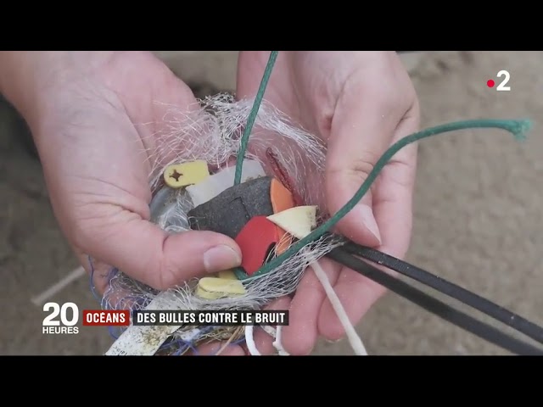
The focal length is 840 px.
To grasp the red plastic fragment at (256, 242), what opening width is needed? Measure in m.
Roughly 0.018 meters.
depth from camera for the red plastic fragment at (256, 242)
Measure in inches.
16.2 inches from the camera.
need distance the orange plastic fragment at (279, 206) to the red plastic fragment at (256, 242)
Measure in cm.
Somewhere around 2.3 centimeters.
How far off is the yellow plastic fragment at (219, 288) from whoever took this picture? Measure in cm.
The camera is 40.7 centimeters from the yellow plastic fragment at (219, 288).
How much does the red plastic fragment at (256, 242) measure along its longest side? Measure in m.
0.029 meters, roughly.
